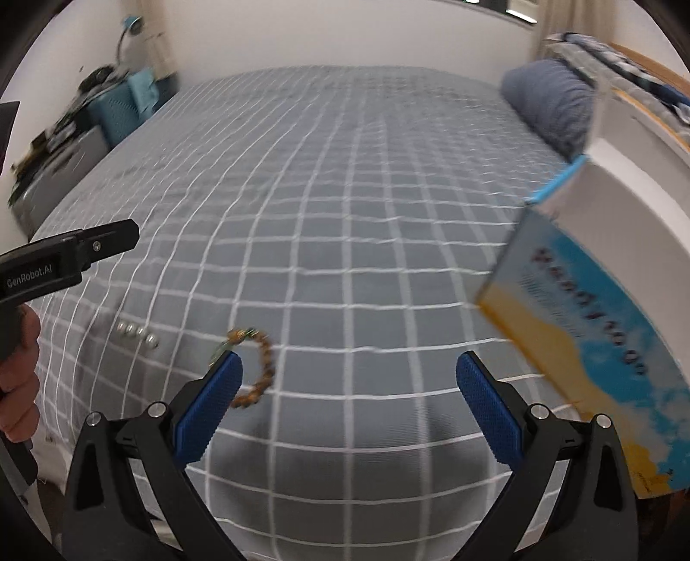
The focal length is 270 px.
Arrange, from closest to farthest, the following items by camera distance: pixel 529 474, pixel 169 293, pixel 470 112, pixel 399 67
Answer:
pixel 529 474 → pixel 169 293 → pixel 470 112 → pixel 399 67

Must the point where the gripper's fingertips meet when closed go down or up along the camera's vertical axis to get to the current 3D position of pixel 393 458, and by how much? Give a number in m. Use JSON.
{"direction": "down", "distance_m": 0.075}

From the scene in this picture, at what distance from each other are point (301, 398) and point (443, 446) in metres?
0.10

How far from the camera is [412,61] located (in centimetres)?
80.3

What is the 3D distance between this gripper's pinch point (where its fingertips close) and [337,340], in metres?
0.07

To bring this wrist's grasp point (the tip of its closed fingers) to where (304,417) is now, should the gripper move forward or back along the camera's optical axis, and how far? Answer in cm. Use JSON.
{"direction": "forward", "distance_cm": 2.8}

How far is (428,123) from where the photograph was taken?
1.778 feet

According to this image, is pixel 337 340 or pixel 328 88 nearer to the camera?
pixel 337 340

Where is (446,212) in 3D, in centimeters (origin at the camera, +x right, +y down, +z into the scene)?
(11.2, -8.2, 29.2)

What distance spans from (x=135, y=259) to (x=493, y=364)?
1.281 feet

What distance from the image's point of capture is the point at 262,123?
532mm

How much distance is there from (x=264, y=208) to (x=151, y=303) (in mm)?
167

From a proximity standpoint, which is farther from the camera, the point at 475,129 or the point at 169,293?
the point at 475,129

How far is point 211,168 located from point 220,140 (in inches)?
6.66

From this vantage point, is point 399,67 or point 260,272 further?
point 399,67

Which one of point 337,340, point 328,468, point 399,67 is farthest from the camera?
point 399,67

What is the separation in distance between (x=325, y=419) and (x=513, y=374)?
0.15m

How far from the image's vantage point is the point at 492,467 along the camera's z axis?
5.07 inches

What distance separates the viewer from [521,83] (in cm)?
57.4

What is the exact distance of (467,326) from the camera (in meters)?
0.20

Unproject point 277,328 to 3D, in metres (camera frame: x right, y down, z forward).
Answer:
(-0.059, 0.037, 0.202)

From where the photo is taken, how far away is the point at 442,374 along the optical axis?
17.7 centimetres

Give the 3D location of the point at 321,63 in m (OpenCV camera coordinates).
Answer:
(-0.130, -0.915, 0.833)

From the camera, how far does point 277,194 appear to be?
0.31 metres

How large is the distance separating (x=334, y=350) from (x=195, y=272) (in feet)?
0.53

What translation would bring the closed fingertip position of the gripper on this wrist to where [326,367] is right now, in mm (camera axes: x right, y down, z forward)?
(-20, 24, 53)

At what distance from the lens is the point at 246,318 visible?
0.21m
